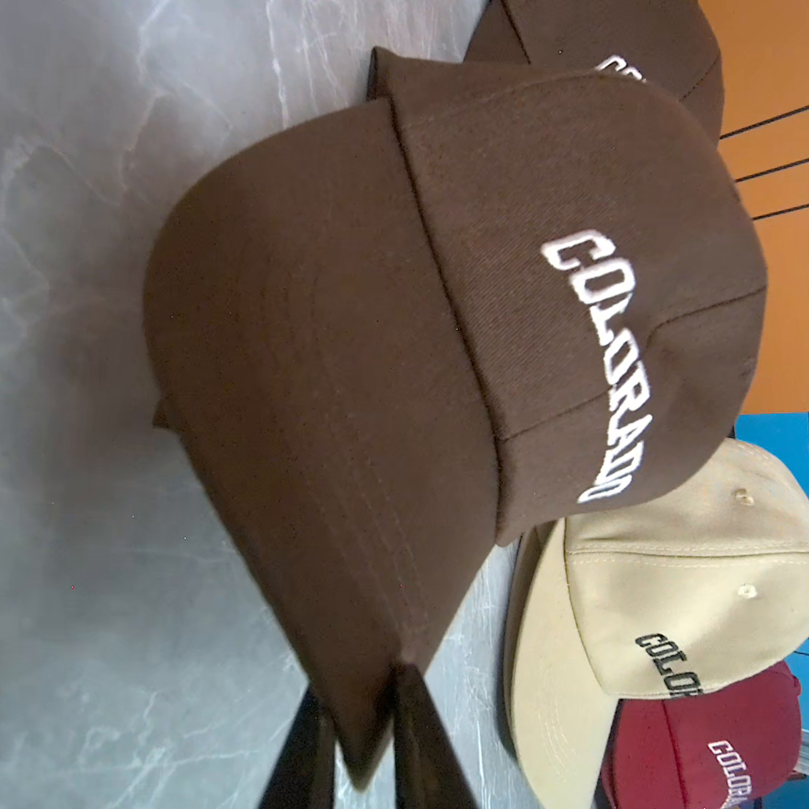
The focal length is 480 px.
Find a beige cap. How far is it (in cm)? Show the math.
Position in the image: (680, 590)
Edges: (509, 722), (793, 479)
Size in pixels = √((793 - 509)² + (722 - 479)²) = 374 px
Real size ≈ 20.6 cm
Distance from the camera = focal length · real size / size in pixels = 480 · 20.6 / 374 = 26.4 cm
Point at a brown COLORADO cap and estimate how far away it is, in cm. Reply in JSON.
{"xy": [457, 287], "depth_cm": 12.3}
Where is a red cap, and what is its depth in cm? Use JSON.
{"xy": [700, 753], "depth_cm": 37.3}
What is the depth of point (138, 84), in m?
0.128
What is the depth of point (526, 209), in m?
0.128
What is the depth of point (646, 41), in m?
0.261
